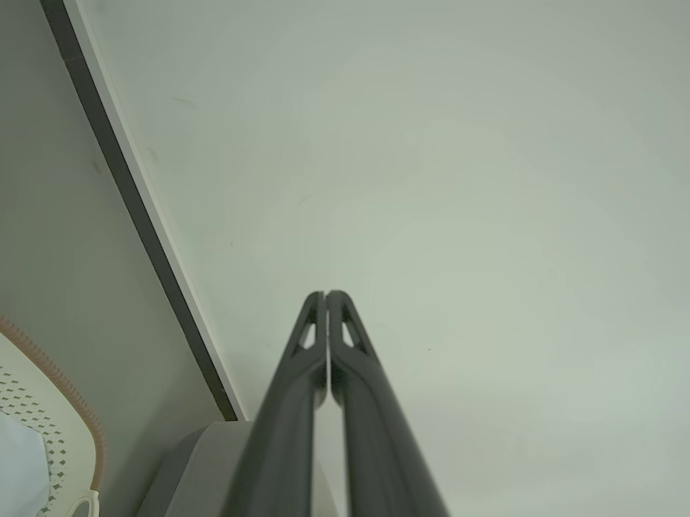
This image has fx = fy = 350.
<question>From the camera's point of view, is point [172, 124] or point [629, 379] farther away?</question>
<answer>Point [629, 379]</answer>
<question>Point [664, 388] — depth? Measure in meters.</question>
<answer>0.866m</answer>
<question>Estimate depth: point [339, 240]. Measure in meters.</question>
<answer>0.728m</answer>
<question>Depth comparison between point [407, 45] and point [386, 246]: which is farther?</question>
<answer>Point [386, 246]</answer>
